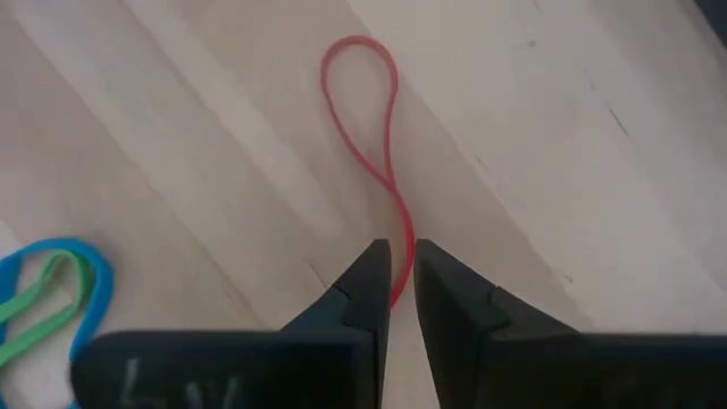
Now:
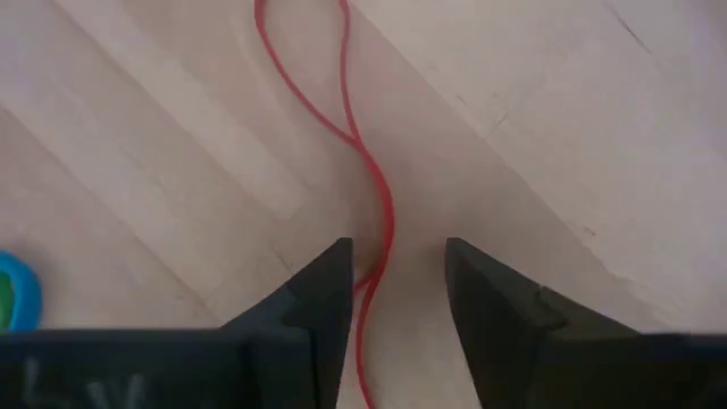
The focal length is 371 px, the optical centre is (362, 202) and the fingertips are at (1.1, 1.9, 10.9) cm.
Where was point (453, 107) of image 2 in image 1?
[472, 166]
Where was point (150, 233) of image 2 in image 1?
[209, 239]
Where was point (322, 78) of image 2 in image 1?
[368, 129]
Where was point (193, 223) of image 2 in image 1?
[247, 234]
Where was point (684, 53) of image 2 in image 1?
[657, 141]
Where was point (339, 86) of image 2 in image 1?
[382, 138]
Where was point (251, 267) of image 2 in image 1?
[290, 273]
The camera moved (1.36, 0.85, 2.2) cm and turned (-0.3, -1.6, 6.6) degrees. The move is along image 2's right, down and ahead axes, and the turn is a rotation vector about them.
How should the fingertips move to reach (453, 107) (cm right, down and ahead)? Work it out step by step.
In image 1: (472, 166)
Lens distortion: small
Without the rotation = (472, 166) rotated by (0.3, 1.6, -6.6) degrees = (478, 151)
Disparity in y = 151 - 107 = 44 px
Pixels from centre = 151 - 202 = -51 px
Depth = (focal length * move down - pixels from centre * move ahead) / disparity = (371 * 0.85 - (-51) * 2.2) / 44 = (315.35 - (-112.2)) / 44 = 427.55 / 44 = 9.7 cm
Right of the camera = (x - centre x) * depth / focal length = (453 - 362) * 9.7 / 371 = 2.4 cm
Down from the camera = (y - centre y) * depth / focal length = (107 - 202) * 9.7 / 371 = -2.5 cm
Offset = (right, down, depth) - fingertips = (2.4, -2.5, 9.7) - (1.1, 1.9, 10.9) = (1.3, -4.4, -1.2) cm
If I closed now, would that point be between the fingertips? no
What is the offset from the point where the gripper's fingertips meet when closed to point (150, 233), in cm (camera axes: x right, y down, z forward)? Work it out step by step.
In image 1: (209, 239)
Lens distortion: small
Without the rotation = (209, 239) rotated by (0.3, 1.6, -6.6) degrees = (226, 253)
Disparity in x = 226 - 150 = 76 px
Pixels from centre = 226 - 362 = -136 px
Depth = (focal length * move right - pixels from centre * move ahead) / disparity = (371 * 1.36 - (-136) * 2.2) / 76 = (504.56 - (-299.2)) / 76 = 803.76 / 76 = 10.6 cm
Right of the camera = (x - centre x) * depth / focal length = (150 - 362) * 10.6 / 371 = -6.1 cm
Down from the camera = (y - centre y) * depth / focal length = (233 - 202) * 10.6 / 371 = 0.9 cm
Offset = (right, down, depth) - fingertips = (-6.1, 0.9, 10.6) - (1.1, 1.9, 10.9) = (-7.2, -1.0, -0.3) cm
If I closed now, would that point be between the fingertips? no
